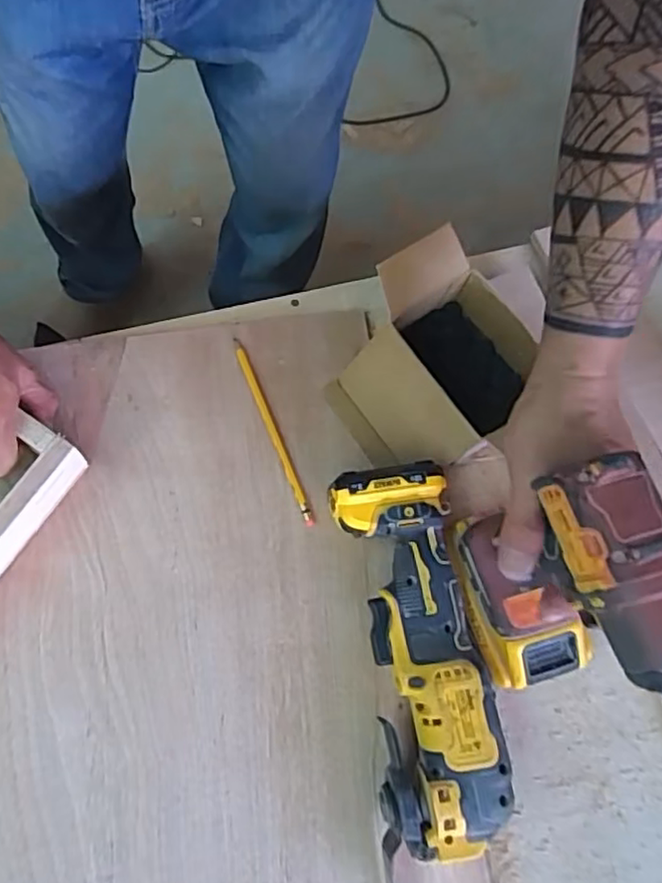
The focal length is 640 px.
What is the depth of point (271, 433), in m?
0.561
